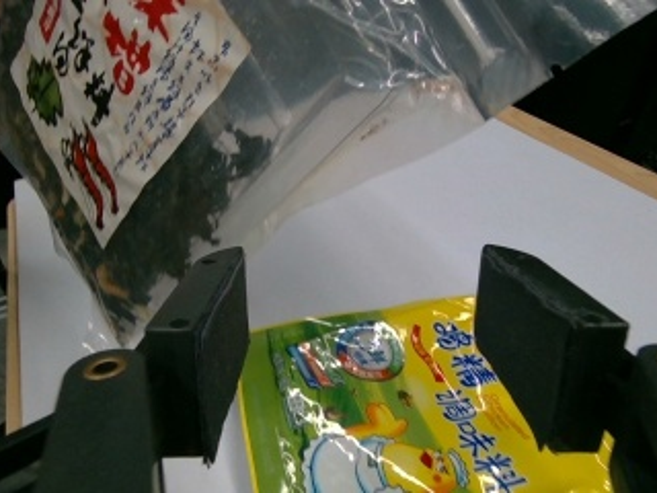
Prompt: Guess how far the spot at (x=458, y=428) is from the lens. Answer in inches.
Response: 9.2 in

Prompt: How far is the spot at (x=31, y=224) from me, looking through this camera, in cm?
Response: 39.5 cm

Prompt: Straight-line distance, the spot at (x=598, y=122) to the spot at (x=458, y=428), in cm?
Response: 151.6 cm

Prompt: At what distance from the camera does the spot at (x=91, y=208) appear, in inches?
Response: 7.7 in

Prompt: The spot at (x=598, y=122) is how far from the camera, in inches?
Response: 56.2 in

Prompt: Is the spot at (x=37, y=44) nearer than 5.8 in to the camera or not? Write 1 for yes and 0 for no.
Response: 0

